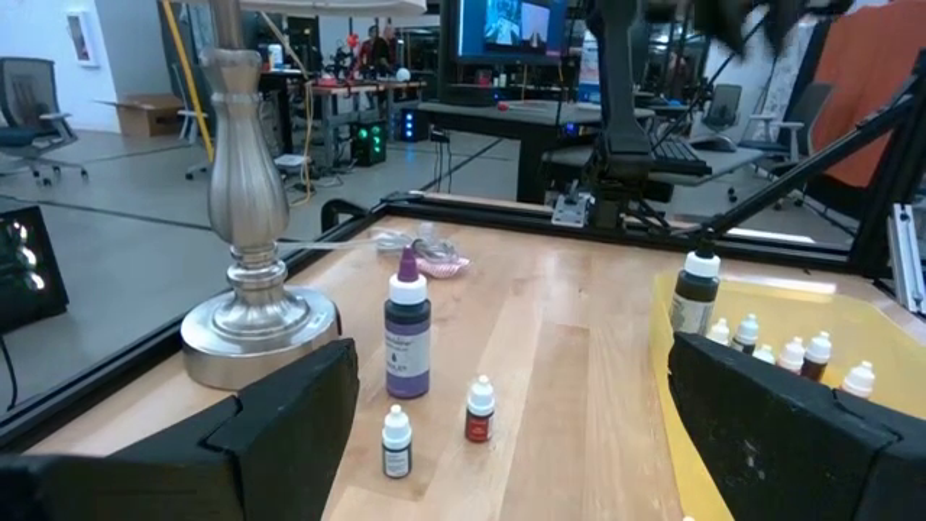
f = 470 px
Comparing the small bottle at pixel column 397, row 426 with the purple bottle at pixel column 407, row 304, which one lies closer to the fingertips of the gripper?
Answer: the small bottle
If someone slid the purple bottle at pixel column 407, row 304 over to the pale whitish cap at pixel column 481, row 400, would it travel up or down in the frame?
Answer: down
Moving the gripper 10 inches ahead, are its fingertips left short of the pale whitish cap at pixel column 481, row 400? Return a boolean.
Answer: false
